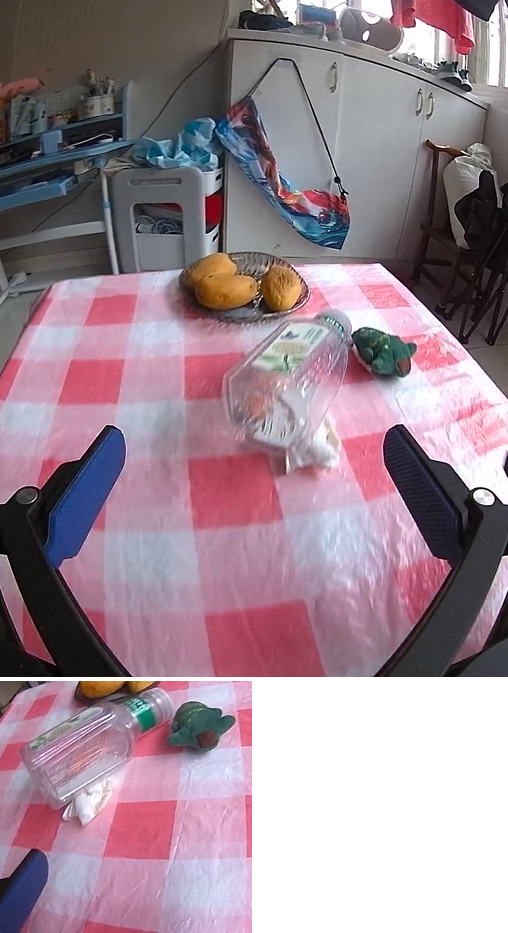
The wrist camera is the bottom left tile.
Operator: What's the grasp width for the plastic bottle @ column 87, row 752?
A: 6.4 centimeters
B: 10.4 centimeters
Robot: A
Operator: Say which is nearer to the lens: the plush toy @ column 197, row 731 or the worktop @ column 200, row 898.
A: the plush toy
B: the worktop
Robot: B
